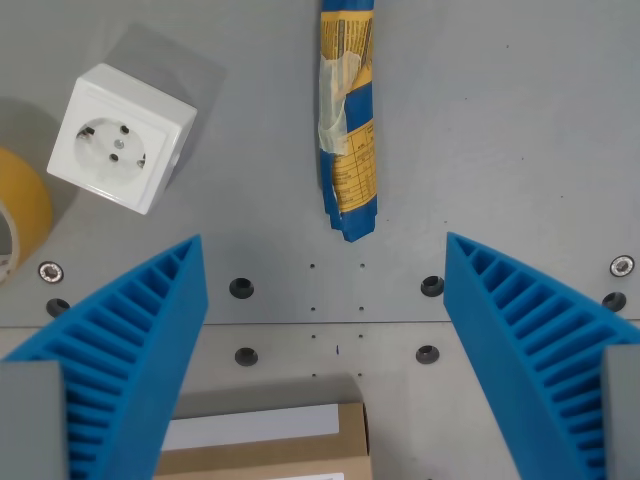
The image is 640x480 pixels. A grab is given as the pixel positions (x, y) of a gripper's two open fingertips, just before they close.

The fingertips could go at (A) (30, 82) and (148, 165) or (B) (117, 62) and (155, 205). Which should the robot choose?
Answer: B

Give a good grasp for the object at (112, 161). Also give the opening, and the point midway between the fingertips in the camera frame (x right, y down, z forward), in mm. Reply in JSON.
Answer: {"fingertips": [[57, 106], [190, 167]], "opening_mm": 84, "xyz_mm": [-121, -66, 374]}

